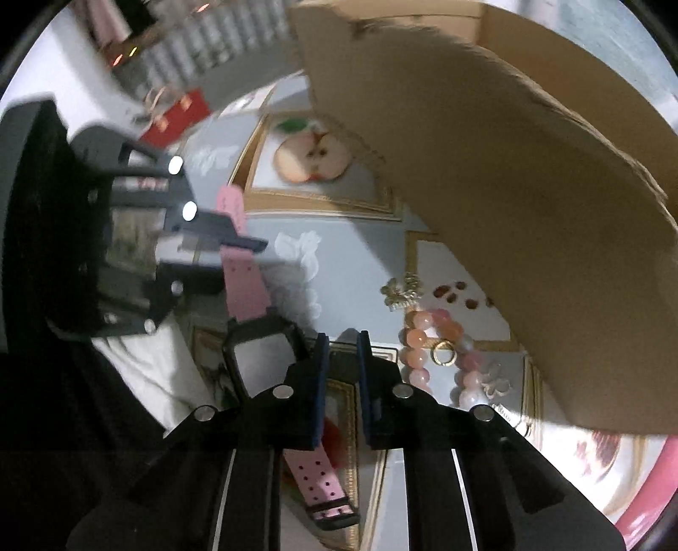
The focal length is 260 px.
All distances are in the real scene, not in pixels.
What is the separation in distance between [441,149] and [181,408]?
0.681 feet

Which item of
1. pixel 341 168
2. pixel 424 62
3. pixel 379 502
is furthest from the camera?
pixel 341 168

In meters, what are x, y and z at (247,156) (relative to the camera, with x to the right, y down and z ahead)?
(-0.084, -0.104, 0.191)

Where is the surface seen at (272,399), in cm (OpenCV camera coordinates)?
(-2.4, 3.8, 7.4)

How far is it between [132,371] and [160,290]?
0.088m

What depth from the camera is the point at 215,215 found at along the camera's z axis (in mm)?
129

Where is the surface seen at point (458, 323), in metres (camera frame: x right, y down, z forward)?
(0.058, 0.023, 0.125)

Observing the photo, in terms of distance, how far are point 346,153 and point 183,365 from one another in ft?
0.618

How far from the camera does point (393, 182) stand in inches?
6.06

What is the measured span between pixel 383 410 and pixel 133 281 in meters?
0.133

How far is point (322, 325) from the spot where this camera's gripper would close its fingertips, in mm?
19

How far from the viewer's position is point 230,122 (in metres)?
0.215

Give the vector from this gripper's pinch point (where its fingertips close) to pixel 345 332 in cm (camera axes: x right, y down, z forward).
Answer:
(-0.2, -0.9, 0.4)

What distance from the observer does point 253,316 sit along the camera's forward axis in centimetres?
12.0

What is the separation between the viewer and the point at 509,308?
0.116m

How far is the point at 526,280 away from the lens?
9.3cm

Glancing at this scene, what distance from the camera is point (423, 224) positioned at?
0.497 ft

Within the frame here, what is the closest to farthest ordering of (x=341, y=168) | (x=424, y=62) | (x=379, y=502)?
(x=424, y=62) → (x=379, y=502) → (x=341, y=168)

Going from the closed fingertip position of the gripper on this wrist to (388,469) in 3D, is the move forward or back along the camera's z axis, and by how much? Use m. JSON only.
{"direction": "back", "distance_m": 0.024}

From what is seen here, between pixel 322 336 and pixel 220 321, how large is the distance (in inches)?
2.76

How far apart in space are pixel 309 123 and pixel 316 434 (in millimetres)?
226

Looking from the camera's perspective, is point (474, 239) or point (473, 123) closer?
point (473, 123)

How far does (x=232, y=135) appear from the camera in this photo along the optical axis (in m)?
0.206

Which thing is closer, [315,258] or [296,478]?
[296,478]

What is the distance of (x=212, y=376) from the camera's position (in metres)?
0.133

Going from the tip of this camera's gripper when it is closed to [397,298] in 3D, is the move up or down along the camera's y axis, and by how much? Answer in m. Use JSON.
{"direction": "up", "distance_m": 0.026}

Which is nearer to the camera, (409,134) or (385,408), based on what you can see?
(385,408)
